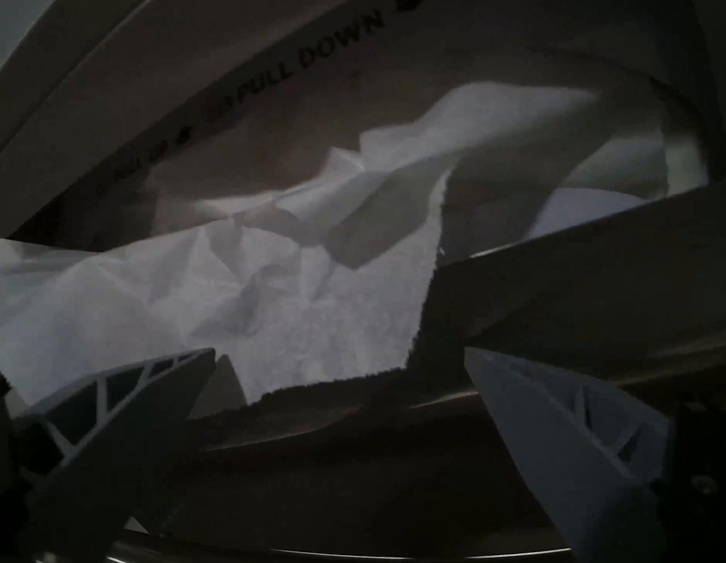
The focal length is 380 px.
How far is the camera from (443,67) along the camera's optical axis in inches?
4.42

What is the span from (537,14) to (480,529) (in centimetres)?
22.6

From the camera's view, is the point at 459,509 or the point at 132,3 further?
the point at 459,509

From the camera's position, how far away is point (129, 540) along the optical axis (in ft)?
0.606

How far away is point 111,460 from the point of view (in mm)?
67

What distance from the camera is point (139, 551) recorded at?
17.5 cm

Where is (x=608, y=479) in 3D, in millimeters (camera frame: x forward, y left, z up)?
(60, -42, -34)

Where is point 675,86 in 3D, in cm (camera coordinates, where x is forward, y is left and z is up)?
(9.6, -9.6, 5.8)

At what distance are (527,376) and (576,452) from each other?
22 mm

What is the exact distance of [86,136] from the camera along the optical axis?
117 millimetres

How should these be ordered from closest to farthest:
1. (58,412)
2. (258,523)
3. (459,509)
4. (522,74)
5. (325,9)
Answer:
(58,412) → (325,9) → (522,74) → (459,509) → (258,523)

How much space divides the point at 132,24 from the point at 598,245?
153 mm

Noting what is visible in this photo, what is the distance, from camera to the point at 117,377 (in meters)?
0.079

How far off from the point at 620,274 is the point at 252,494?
9.05 inches

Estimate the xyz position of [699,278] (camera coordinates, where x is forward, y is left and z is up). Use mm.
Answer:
(98, -97, 0)

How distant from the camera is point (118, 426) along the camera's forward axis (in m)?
0.069

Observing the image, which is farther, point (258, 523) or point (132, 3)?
point (258, 523)

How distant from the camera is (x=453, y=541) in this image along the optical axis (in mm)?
193

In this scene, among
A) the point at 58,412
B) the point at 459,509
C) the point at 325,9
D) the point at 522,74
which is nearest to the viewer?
the point at 58,412

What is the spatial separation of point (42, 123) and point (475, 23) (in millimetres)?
161

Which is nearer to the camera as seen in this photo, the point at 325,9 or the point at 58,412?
the point at 58,412

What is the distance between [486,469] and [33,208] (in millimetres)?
239

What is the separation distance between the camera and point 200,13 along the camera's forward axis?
0.091 metres
